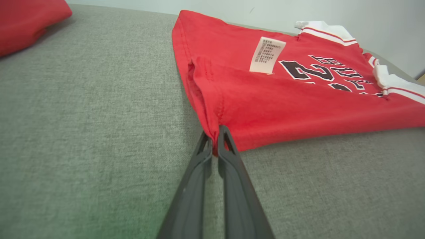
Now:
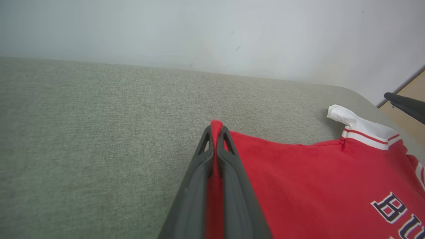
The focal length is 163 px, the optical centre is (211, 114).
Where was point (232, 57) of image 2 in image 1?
[246, 17]
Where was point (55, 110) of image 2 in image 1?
[118, 18]
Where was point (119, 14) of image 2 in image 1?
out of view
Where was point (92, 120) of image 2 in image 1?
[140, 23]
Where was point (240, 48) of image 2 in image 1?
[253, 8]
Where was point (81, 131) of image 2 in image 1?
[134, 26]
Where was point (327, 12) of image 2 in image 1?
out of view
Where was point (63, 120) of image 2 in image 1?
[124, 21]
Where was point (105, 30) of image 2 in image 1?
out of view
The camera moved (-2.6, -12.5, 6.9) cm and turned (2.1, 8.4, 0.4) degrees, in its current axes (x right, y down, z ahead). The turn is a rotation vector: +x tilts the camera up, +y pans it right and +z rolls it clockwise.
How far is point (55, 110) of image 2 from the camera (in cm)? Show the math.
Same point in image 1: (118, 18)
Lens distortion: too large to triangulate
Depth by eye ≈ 14.0 cm
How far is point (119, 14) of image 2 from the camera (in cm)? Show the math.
Same point in image 1: out of view, so can't triangulate
Depth by eye ≈ 29.4 cm
